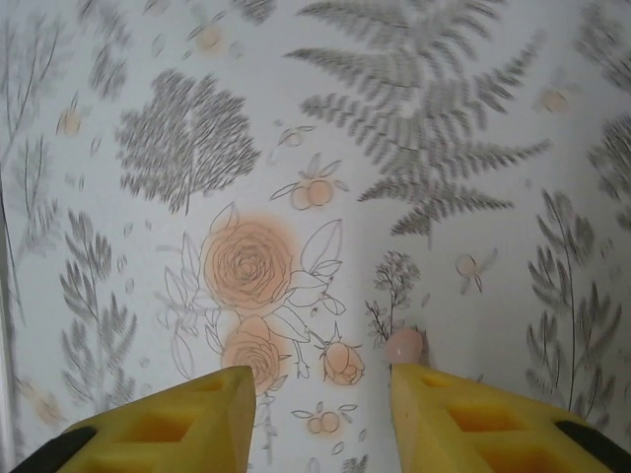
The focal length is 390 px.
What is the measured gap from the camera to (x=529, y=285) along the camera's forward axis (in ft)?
0.507

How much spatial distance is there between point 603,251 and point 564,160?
0.040 m

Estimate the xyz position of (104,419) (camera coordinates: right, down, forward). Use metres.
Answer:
(-0.037, 0.032, 0.066)

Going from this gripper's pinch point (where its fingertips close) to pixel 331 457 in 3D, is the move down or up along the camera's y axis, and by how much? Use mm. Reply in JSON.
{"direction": "down", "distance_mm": 60}

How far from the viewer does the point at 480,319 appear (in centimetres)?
15.7

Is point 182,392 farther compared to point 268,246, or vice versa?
point 268,246

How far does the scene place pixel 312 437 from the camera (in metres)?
0.165

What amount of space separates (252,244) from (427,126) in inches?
3.43

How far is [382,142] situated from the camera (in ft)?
0.517

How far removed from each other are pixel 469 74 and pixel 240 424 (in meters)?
0.149

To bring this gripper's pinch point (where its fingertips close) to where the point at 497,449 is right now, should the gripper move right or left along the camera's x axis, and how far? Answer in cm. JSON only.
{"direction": "right", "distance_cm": 2.6}

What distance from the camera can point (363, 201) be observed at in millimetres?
159

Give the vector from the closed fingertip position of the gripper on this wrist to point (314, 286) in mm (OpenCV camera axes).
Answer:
(-3, -15, 69)

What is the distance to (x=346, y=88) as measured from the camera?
0.519 feet

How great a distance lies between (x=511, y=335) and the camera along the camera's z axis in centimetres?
15.6

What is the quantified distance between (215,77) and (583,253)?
0.550ft

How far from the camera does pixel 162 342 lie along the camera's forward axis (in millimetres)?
169

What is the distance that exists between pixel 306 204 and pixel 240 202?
2.8 centimetres

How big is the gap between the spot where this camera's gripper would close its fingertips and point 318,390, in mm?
77

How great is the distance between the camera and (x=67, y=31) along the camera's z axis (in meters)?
0.168

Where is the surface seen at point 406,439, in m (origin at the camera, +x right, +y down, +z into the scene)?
(0.019, 0.043, 0.080)

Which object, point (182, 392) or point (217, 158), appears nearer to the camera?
point (182, 392)

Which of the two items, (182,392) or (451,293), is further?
(451,293)

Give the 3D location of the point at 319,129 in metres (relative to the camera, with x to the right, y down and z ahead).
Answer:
(0.001, -0.044, 0.160)

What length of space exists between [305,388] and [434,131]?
120mm
